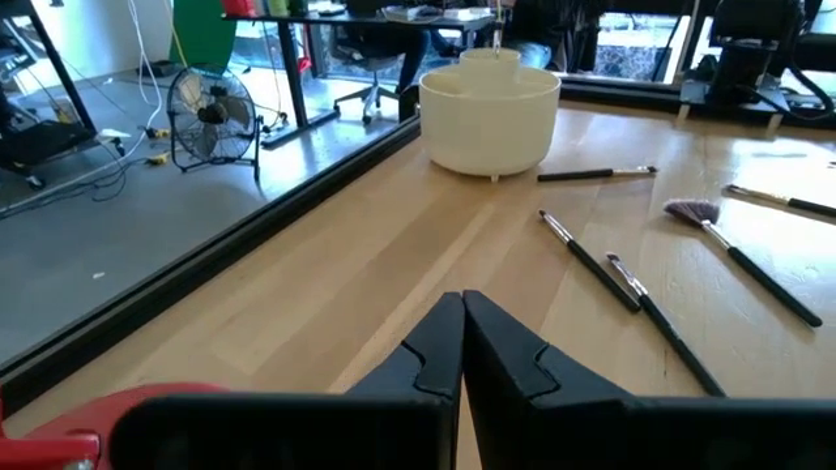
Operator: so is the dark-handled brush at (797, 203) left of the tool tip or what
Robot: no
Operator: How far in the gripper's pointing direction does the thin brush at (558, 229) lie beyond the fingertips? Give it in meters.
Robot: 0.250 m
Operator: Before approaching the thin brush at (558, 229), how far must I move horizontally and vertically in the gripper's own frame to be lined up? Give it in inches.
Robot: 4.2 in right, then 2.4 in down
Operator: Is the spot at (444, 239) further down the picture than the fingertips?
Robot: no
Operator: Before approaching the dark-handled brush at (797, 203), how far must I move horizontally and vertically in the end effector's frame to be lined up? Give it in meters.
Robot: 0.342 m right, then 0.047 m down
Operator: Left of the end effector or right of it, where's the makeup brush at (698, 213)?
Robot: right
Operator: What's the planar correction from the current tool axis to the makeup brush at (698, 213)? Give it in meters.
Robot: 0.236 m right, then 0.051 m down
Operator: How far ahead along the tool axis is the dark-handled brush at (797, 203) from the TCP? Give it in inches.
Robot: 11.3 in
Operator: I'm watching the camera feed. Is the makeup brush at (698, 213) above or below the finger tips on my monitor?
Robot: above
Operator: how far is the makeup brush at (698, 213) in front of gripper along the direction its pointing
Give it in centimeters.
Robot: 26.6 cm
